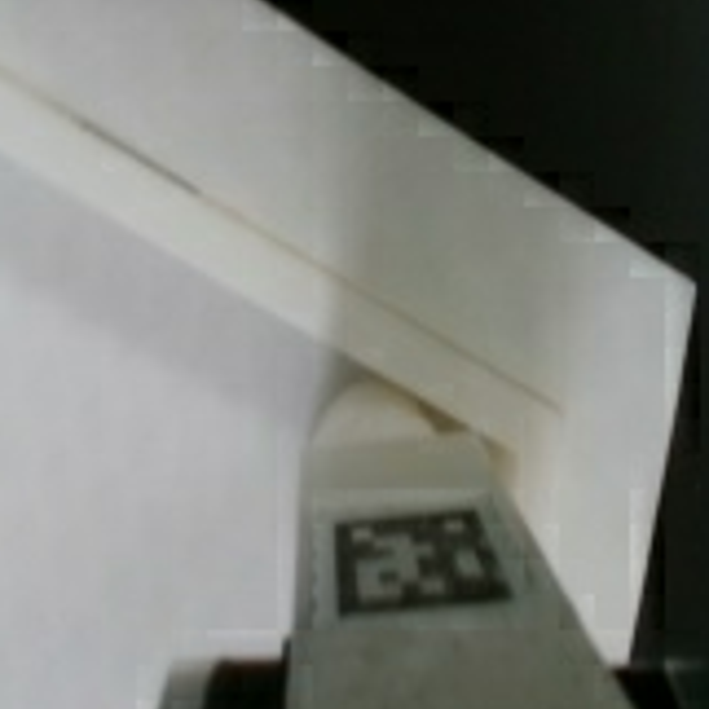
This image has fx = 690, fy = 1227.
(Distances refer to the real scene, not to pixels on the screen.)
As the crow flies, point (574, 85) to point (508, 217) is 38 millimetres.
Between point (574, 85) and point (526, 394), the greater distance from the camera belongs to point (574, 85).
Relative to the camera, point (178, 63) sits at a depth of 115 millimetres.
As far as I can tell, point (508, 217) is 120 millimetres from the camera.
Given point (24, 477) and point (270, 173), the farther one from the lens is point (24, 477).
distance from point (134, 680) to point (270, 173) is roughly 70 millimetres
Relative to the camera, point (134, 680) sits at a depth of 147 millimetres.
